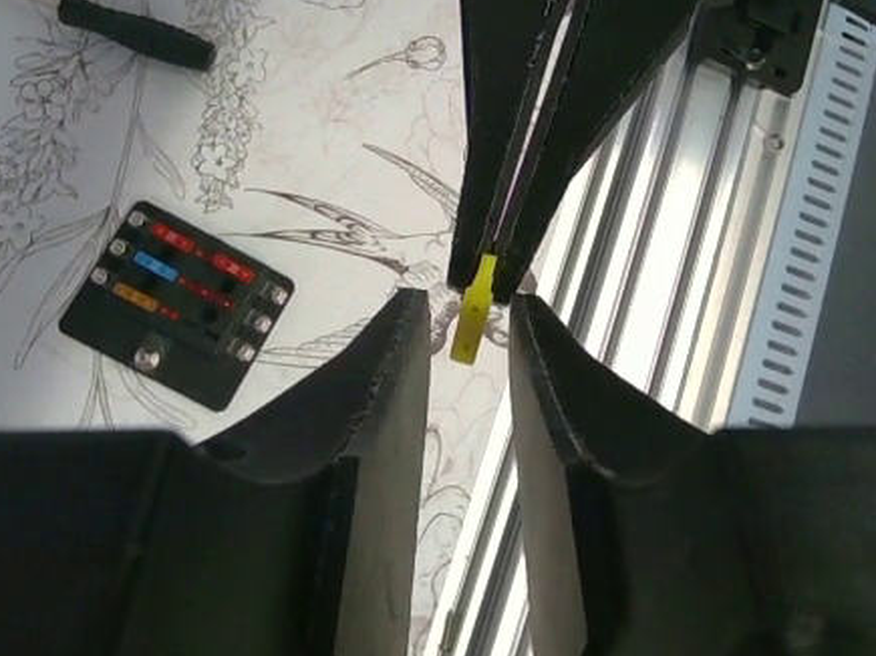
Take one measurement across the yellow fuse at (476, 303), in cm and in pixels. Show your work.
Physical span ≈ 2.3 cm
Endpoints: (462, 363), (489, 253)
Span in the image = √((489 - 462)² + (363 - 253)²) = 113 px
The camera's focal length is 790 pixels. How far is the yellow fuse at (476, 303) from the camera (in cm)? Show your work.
Depth = focal length × physical span / span in the image = 790 × 2.3 / 113 = 16.1 cm
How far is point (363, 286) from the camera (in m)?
0.393
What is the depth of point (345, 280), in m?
0.392
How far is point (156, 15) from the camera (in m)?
0.393
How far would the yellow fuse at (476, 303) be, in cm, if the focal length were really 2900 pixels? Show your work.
Depth = focal length × physical span / span in the image = 2900 × 2.3 / 113 = 59.0 cm
